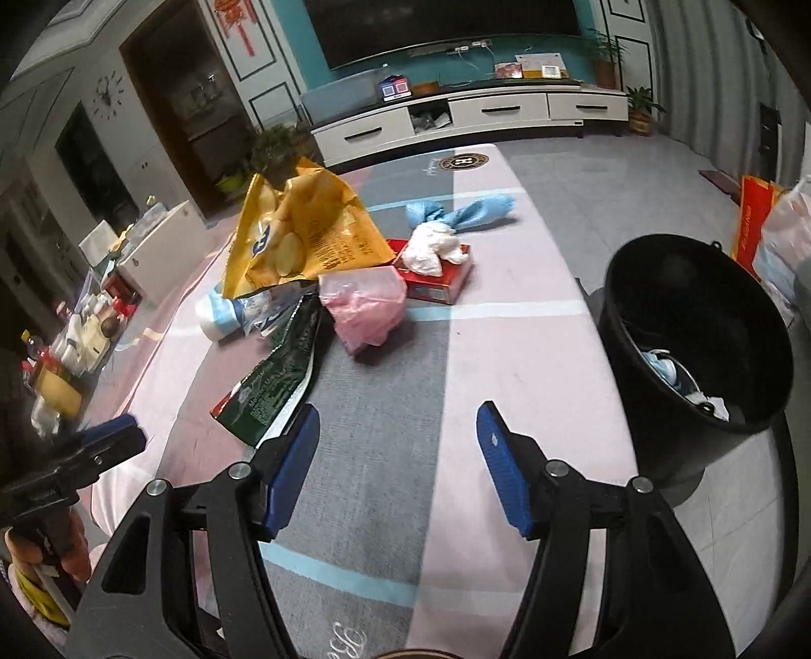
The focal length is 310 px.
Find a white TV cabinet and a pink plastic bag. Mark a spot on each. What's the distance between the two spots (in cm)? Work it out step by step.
White TV cabinet: at (472, 114), depth ≈ 147.3 cm
Pink plastic bag: at (368, 307), depth ≈ 20.3 cm
Offset across the image ≈ 130.9 cm
Depth offset = 147.3 - 20.3 = 127.0 cm
Distance = √(offset across the image² + depth offset²) = √(130.9² + 127.0²) = 182.4 cm
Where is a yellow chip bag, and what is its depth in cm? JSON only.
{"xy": [299, 233], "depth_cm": 23.5}
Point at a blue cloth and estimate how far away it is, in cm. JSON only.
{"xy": [459, 213], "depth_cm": 30.7}
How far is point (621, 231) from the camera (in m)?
0.856
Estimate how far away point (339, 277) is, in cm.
21.8
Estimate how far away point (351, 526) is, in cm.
16.3
